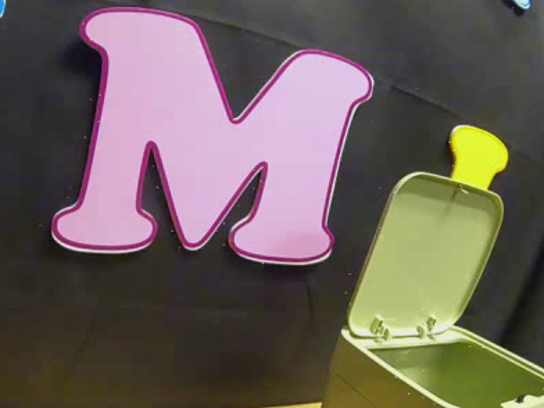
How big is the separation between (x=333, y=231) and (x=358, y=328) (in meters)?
0.17

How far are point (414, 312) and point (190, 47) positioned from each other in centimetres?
40.6

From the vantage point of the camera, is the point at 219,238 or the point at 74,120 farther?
the point at 219,238

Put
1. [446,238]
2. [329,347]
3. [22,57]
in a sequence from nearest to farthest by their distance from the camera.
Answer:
[22,57], [446,238], [329,347]

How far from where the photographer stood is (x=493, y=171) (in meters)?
0.72

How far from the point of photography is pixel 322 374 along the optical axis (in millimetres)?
646

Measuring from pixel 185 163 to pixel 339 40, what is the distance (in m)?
0.27

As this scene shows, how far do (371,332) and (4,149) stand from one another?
436 mm

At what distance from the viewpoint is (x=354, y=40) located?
547mm

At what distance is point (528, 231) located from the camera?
0.82 m

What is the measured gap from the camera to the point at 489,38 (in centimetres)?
68.4

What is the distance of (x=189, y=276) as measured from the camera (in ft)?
1.67

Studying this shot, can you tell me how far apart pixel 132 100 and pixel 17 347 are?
1.154 feet

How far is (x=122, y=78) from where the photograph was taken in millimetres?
419

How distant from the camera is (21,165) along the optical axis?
389 mm

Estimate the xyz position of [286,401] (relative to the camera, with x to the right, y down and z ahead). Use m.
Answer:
(0.037, 0.351, 0.647)

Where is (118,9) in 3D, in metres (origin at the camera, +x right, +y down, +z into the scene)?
(-0.139, -0.235, 0.402)

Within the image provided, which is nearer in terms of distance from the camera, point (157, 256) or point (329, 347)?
point (157, 256)

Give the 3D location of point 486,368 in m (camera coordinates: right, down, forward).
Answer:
(0.269, 0.199, 0.458)

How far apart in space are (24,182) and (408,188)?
37.8 cm

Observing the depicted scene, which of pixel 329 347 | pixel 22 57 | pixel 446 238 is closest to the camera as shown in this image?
pixel 22 57

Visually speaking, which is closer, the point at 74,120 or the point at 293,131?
the point at 74,120

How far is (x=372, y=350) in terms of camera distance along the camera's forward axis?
454 millimetres
